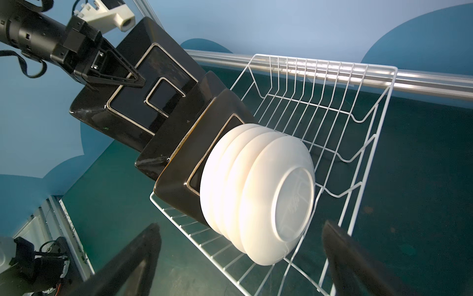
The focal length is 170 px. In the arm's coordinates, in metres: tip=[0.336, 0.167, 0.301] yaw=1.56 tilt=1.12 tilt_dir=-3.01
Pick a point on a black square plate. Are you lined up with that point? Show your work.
Black square plate: pixel (157, 63)
Spot straight below the gripper: (275, 256)
Gap right in the image ≈ -0.154 m
Gap up in the image ≈ 0.253 m
Image right, in the arm's axes = (cos(yaw), sin(yaw)) = (cos(1.56), sin(1.56)) = (0.011, 1.000)
Image up, in the arm's axes = (-sin(yaw), cos(yaw)) = (-1.000, 0.011)
Move = gap right × image right + gap up × image up = -0.154 × (0.011, 1.000) + 0.253 × (-1.000, 0.011) = (-0.255, -0.151) m
Target = tip + move = (0.336, 0.167) + (-0.255, -0.151) = (0.081, 0.016) m
Distance to move = √((-0.255)² + (-0.151)²) = 0.296 m
Lined up (within 0.02 m)? 0.296 ≥ 0.02, so no
